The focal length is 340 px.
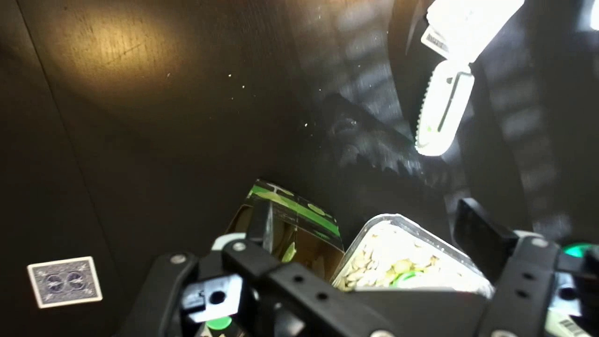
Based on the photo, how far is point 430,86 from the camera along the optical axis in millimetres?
387

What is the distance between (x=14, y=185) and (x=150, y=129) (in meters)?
0.197

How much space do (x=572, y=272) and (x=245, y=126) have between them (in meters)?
0.357

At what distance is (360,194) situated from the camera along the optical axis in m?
0.433

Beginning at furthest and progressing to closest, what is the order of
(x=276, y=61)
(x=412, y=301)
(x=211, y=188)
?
1. (x=211, y=188)
2. (x=276, y=61)
3. (x=412, y=301)

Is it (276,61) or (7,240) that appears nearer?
(276,61)

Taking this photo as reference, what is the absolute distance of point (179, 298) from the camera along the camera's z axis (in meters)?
0.091

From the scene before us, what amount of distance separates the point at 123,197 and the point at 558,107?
1.790 feet

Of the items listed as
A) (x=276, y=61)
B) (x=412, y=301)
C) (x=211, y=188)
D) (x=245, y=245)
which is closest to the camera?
(x=412, y=301)

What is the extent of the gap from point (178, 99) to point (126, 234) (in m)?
0.190

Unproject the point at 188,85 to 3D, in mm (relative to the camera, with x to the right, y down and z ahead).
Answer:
(-136, -103, 413)

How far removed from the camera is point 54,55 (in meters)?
0.411

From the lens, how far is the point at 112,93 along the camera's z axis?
0.417m

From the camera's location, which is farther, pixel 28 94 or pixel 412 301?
pixel 28 94

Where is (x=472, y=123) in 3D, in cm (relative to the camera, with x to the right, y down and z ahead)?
(20.7, -5.7, 41.4)

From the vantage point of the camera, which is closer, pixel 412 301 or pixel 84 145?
pixel 412 301

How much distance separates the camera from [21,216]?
450 millimetres

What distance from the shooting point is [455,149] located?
1.380 feet

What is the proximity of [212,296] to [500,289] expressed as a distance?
85 millimetres

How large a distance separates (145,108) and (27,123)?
5.99 inches

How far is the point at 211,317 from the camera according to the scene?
11.6 cm

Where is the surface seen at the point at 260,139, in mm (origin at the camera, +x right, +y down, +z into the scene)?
(-50, -39, 422)

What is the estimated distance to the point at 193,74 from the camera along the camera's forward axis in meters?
0.410
